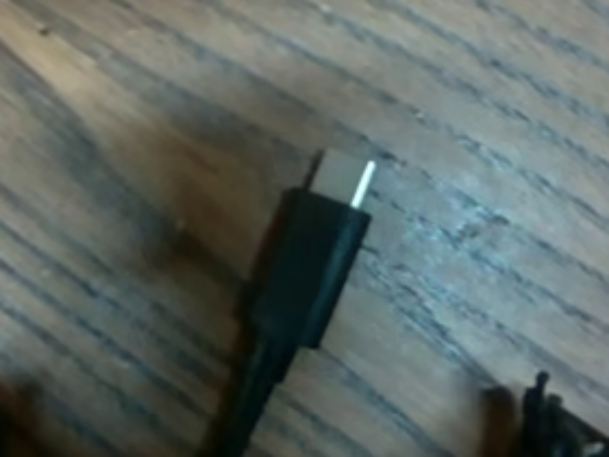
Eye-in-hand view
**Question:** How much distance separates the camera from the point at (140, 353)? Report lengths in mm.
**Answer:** The camera is 102 mm from the point at (140, 353).

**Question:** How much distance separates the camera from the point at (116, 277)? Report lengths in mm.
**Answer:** The camera is 102 mm from the point at (116, 277).

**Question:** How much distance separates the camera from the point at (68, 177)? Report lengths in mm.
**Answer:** The camera is 102 mm from the point at (68, 177).

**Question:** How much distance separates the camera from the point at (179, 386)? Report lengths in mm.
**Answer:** The camera is 102 mm from the point at (179, 386).

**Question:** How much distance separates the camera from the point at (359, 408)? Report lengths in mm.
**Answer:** The camera is 104 mm from the point at (359, 408).

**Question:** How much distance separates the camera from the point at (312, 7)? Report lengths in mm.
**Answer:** The camera is 105 mm from the point at (312, 7).

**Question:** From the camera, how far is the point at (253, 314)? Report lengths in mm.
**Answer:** Approximately 101 mm.

